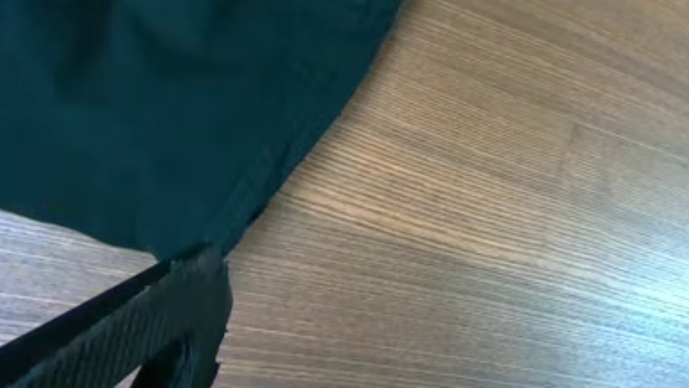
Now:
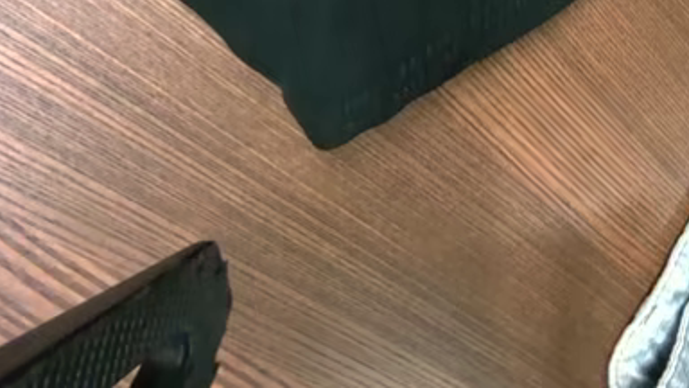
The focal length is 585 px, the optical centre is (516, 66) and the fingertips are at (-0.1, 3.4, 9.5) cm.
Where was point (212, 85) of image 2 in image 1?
[95, 277]
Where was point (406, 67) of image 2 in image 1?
[236, 191]
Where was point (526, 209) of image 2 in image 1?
[404, 260]
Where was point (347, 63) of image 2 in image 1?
[188, 208]
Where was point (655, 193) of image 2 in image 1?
[507, 201]
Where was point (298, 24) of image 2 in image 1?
[137, 196]
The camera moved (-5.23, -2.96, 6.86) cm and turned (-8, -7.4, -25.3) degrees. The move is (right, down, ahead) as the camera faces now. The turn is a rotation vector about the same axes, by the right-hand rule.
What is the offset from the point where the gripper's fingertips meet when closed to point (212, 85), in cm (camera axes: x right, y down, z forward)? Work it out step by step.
Match in image 1: (95, 277)
Lens distortion: small
Without the rotation = (95, 277) rotated by (8, 7.4, 25.3) degrees = (178, 16)
Parallax in y = 16 - 85 = -69 px
Pixels from centre = 16 - 66 = -50 px
Depth = (focal length * move down - pixels from centre * move ahead) / parallax = (585 * (-2.96) - (-50) * 6.86) / (-69) = (-1731.6 - (-343)) / (-69) = -1388.6 / (-69) = 20.1 cm
Right of the camera = (x - centre x) * depth / focal length = (212 - 516) * 20.1 / 585 = -10.4 cm
Down from the camera = (y - centre y) * depth / focal length = (85 - 66) * 20.1 / 585 = 0.7 cm
Offset = (right, down, depth) - fingertips = (-10.4, 0.7, 20.1) - (-0.1, 3.4, 9.5) = (-10.3, -2.7, 10.6) cm
Between the fingers? no
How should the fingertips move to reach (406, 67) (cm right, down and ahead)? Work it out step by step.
Match in image 1: (236, 191)
Lens distortion: small
Without the rotation = (236, 191) rotated by (8, 7.4, 25.3) degrees = (316, -2)
Parallax in x = 316 - 406 = -90 px
Pixels from centre = 316 - 516 = -200 px
Depth = (focal length * move right - pixels from centre * move ahead) / parallax = (585 * (-5.23) - (-200) * 6.86) / (-90) = (-3059.55 - (-1372)) / (-90) = -1687.55 / (-90) = 18.8 cm
Right of the camera = (x - centre x) * depth / focal length = (406 - 516) * 18.8 / 585 = -3.5 cm
Down from the camera = (y - centre y) * depth / focal length = (67 - 66) * 18.8 / 585 = 0.0 cm
Offset = (right, down, depth) - fingertips = (-3.5, 0.0, 18.8) - (-0.1, 3.4, 9.5) = (-3.4, -3.4, 9.3) cm
Between the fingers? no
